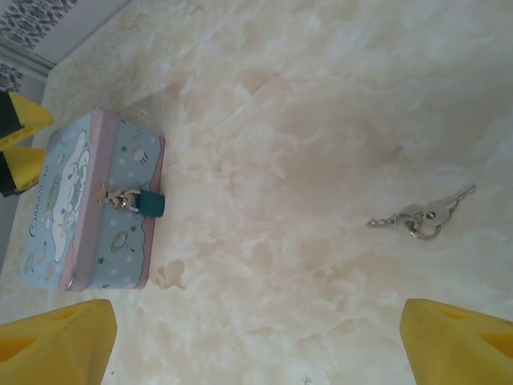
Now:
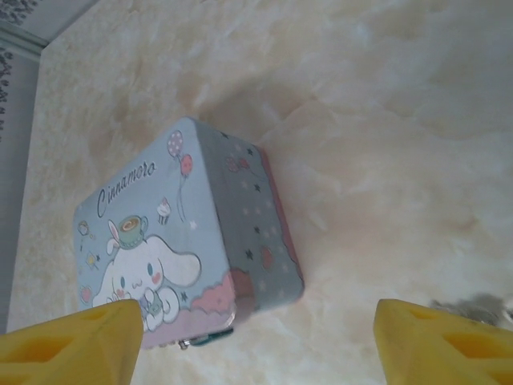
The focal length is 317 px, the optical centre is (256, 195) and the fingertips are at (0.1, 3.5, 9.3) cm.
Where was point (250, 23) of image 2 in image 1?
[229, 25]
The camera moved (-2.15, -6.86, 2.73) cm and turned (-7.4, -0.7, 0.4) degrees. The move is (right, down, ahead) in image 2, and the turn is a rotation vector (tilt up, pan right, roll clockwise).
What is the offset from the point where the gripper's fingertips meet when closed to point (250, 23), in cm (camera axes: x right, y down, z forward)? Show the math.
Match in image 1: (229, 25)
Lens distortion: small
Corrected for the turn = (229, 25) rotated by (7.4, 0.7, -0.4) degrees = (229, -32)
Disparity in y = -32 − 23 = -55 px
Pixels from centre = -32 − 195 = -227 px
Depth = (focal length × move down − pixels from centre × move ahead) ÷ disparity = (317 × (-6.86) − (-227) × 2.73) ÷ (-55) = (-2174.62 − (-619.71)) ÷ (-55) = -1554.91 ÷ (-55) = 28.3 cm
Right of the camera ≈ -0.6 cm
Down from the camera ≈ -15.6 cm
From the fingertips = (right, down, depth) − fingertips = (-0.6, -15.6, 28.3) − (0.1, 3.5, 9.3) = (-0.7, -19.1, 19.0) cm
If I closed now, would that point be between the fingertips? no
